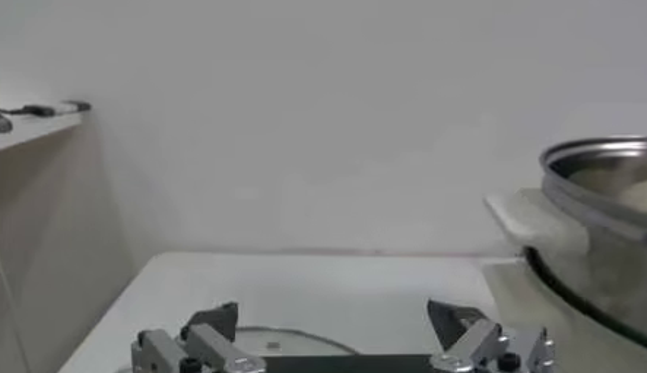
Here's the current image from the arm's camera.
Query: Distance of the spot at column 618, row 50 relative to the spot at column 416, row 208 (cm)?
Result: 33.0 cm
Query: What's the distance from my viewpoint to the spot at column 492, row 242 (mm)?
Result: 716 mm
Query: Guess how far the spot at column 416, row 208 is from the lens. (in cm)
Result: 70.4 cm
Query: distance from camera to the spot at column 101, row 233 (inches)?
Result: 28.6 in
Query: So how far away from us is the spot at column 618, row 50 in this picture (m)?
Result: 0.631 m
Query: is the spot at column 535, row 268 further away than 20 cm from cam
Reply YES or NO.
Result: YES
